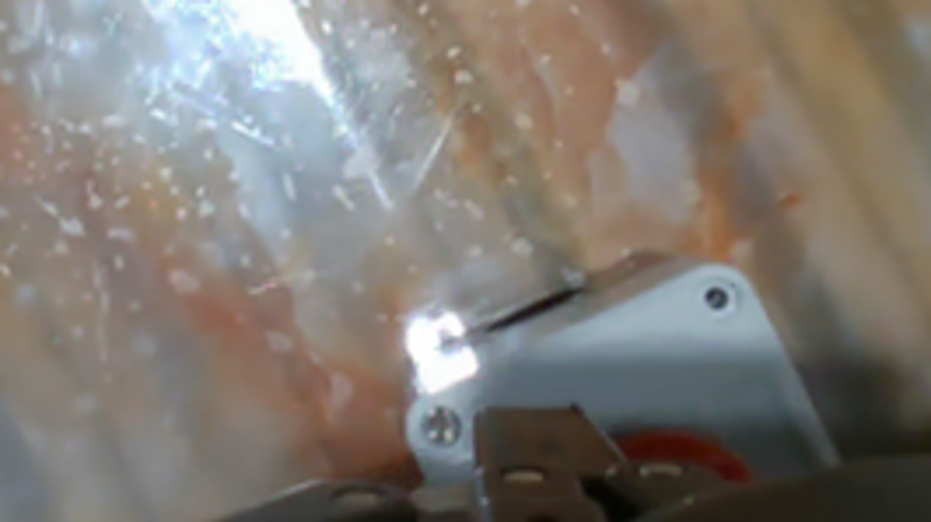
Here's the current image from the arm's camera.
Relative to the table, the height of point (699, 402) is 7.0 cm.
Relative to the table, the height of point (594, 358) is 6.9 cm.
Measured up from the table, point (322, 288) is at 0.0 cm.
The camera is 37.5 cm above the table.
